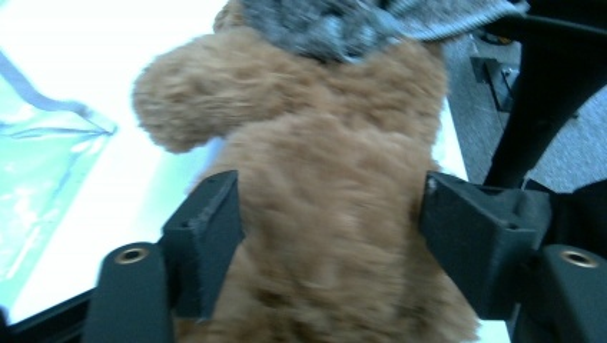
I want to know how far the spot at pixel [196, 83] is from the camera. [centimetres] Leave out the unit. 15.2
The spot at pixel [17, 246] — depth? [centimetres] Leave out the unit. 20.5
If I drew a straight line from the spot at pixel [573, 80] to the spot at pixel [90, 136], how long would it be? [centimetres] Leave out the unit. 46.9
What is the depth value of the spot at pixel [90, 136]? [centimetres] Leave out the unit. 25.5
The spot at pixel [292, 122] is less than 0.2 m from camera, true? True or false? true
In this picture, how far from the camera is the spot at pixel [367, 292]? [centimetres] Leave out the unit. 8.9
